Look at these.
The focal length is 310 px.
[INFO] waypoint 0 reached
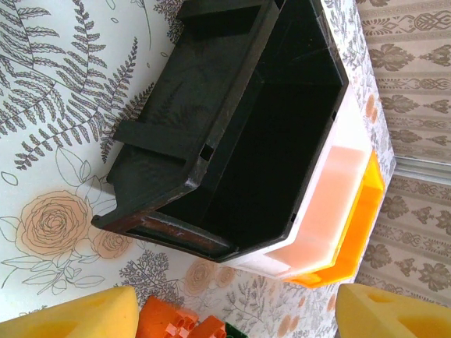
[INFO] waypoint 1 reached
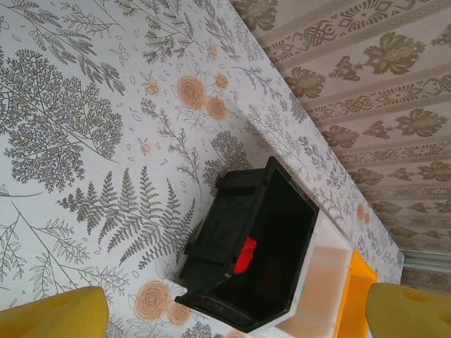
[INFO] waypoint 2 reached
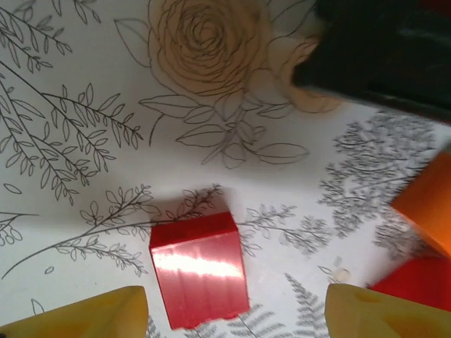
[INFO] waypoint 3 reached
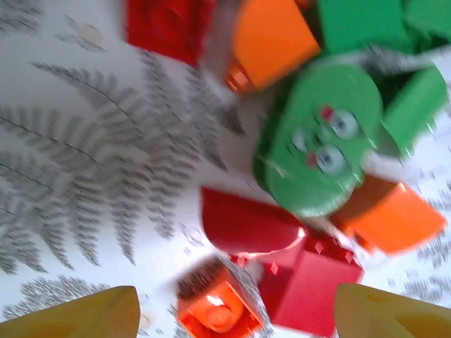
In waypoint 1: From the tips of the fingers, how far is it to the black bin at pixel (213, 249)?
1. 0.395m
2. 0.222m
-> 2
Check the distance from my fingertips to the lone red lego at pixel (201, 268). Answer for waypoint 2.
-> 0.020m
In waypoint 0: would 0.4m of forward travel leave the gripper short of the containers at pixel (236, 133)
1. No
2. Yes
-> 1
